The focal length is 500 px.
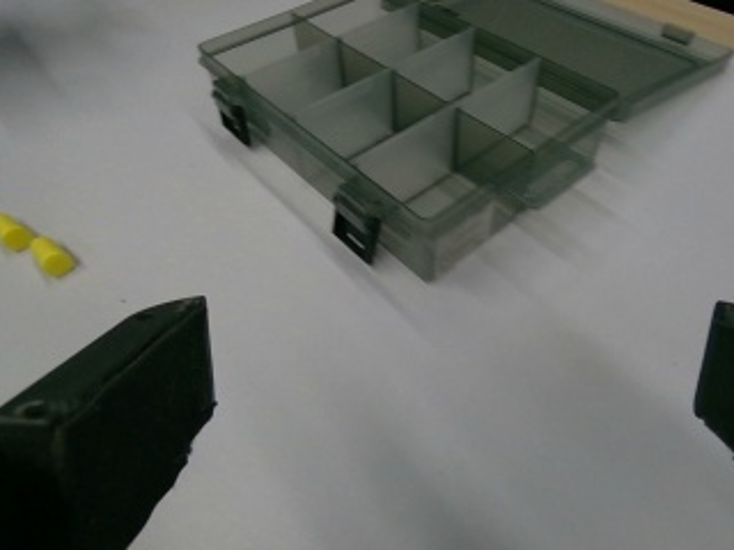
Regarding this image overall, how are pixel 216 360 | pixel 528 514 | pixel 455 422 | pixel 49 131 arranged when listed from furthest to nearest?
pixel 49 131, pixel 216 360, pixel 455 422, pixel 528 514

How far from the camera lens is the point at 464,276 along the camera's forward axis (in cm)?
22.6

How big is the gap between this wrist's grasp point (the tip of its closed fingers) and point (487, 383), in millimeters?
94

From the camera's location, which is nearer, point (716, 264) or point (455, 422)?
point (455, 422)

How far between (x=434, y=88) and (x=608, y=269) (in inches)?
5.74

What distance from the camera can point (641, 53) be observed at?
32.0 cm

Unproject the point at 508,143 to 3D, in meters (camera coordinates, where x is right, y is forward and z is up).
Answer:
(0.064, 0.220, 0.059)

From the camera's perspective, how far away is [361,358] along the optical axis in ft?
0.67

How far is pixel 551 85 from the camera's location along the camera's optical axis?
0.26 meters

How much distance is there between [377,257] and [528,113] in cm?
12.8

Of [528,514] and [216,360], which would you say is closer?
[528,514]

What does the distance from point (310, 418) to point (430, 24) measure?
249 millimetres

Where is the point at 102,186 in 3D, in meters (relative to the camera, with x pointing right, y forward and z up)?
(-0.147, 0.289, 0.049)

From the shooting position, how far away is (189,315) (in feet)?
0.27

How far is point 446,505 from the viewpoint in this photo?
168 mm

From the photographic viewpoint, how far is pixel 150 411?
0.239ft

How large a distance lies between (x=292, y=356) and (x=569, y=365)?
0.11m

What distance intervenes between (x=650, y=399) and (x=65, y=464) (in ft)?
0.62

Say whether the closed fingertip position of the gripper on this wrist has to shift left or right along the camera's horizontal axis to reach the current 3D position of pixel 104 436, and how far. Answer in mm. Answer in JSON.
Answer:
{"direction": "left", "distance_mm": 49}

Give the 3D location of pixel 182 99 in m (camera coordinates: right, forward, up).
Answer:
(-0.121, 0.337, 0.116)

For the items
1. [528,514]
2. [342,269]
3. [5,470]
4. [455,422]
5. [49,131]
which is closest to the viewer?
[5,470]

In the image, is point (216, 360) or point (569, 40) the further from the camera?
point (569, 40)

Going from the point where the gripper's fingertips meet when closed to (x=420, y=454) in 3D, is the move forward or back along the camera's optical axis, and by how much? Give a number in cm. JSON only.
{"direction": "forward", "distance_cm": 6.7}

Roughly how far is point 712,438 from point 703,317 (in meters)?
0.05

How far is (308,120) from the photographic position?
0.25 meters

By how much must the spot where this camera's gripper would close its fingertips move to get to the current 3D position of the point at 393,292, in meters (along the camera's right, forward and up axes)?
(-0.005, 0.112, -0.001)

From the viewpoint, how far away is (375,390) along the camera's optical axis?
19.6 centimetres
